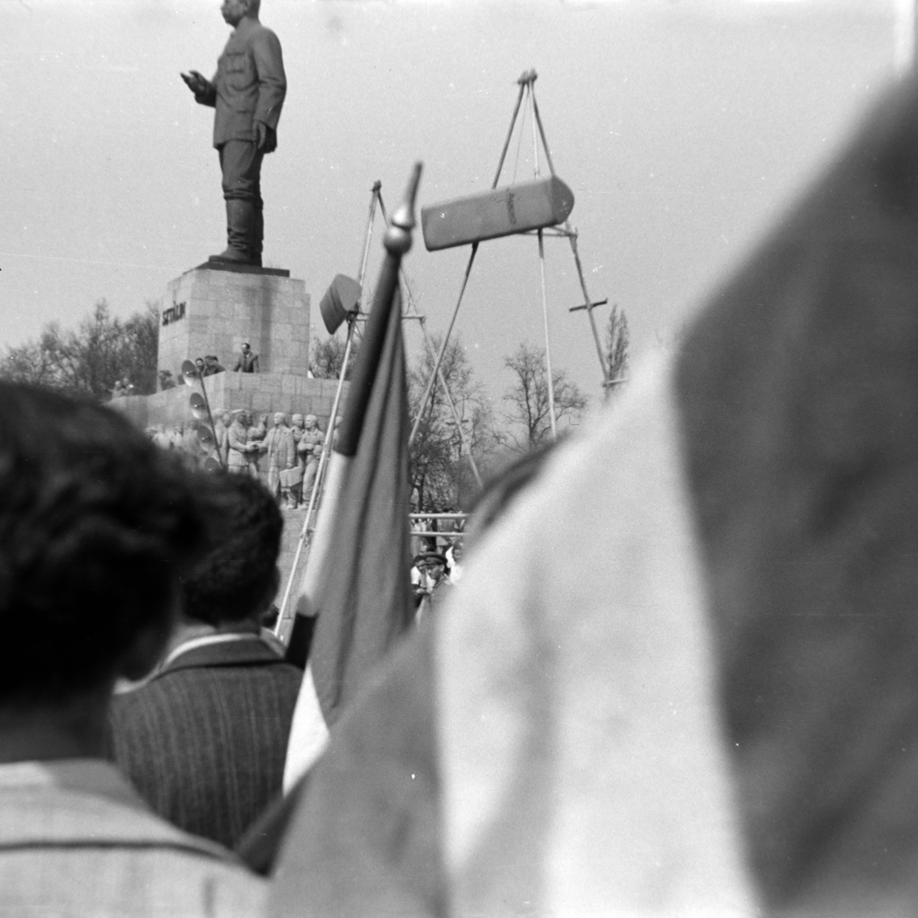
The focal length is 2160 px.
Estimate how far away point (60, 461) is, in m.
2.691
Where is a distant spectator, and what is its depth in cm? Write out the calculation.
Pixel: (216, 683)
Opposite edges: (191, 831), (252, 480)
Apparent span = √((252 − 191)² + (831 − 480)²) = 356 px
Physical span ≈ 56.5 cm
Distance from the camera = focal length × physical span ÷ apparent span = 2160 × 56.5 ÷ 356 = 342.8 cm
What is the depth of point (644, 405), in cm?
258.5
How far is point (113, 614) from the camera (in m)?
2.711
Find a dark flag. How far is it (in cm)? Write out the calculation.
Pixel: (361, 522)
Opposite edges: (290, 781), (416, 171)
Apparent span = √((416 − 290)² + (781 − 171)²) = 623 px
Physical span ≈ 104.3 cm
Distance from the camera = focal length × physical span ÷ apparent span = 2160 × 104.3 ÷ 623 = 361.6 cm
